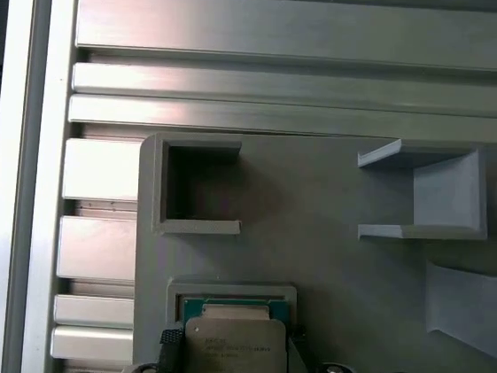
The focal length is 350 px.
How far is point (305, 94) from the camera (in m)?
0.18
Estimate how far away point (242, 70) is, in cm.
18.6
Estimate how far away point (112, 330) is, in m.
0.18
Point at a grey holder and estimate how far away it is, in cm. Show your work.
Pixel: (449, 177)
Endpoints: (422, 142), (422, 238)
Size in the image = 238 - 142 = 96 px
Physical size ≈ 3.7 cm
Depth = focal length · physical size / size in the image = 350 · 3.7 / 96 = 13.5 cm
